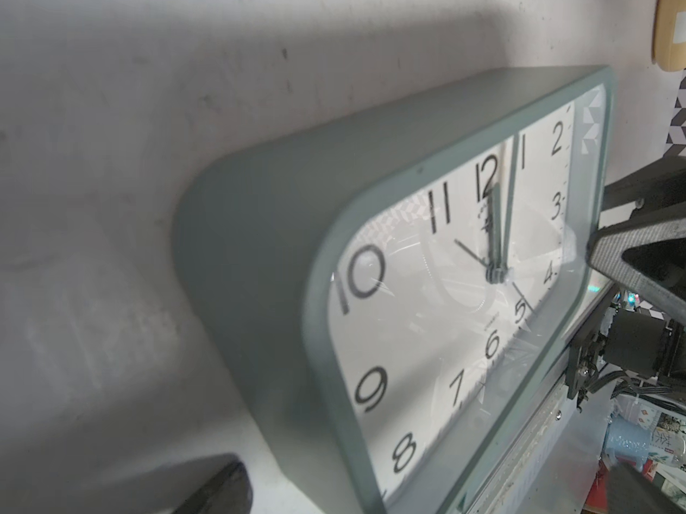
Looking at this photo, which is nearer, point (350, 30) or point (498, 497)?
point (350, 30)

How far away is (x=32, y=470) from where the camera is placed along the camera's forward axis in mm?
71

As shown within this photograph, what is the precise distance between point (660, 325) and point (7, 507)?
0.44 m

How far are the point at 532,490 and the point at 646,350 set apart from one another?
169 mm

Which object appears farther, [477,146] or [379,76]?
[379,76]

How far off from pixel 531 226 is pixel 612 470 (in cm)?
7.2

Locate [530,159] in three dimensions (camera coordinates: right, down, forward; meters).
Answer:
(0.059, -0.029, 0.107)

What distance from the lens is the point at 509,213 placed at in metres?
0.11

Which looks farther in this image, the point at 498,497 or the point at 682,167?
the point at 498,497

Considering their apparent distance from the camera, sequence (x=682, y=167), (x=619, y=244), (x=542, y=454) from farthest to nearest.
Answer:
1. (x=542, y=454)
2. (x=682, y=167)
3. (x=619, y=244)

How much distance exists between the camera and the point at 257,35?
74mm

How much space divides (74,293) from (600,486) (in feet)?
2.90

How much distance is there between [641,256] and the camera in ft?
0.48

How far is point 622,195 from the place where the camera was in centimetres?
16.7

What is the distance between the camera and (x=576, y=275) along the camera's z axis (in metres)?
0.15

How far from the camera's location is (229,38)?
0.235 feet

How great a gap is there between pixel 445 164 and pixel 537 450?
1.128ft

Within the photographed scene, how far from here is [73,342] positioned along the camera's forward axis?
7.0 cm

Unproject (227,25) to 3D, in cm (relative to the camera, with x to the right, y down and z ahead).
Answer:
(-2.0, -4.0, 7.1)

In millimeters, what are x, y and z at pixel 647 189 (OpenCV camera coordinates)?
(157, -33, 166)

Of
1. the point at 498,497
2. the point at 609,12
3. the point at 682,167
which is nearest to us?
the point at 682,167

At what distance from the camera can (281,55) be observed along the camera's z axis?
78 mm

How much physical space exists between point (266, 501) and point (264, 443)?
0.78 inches
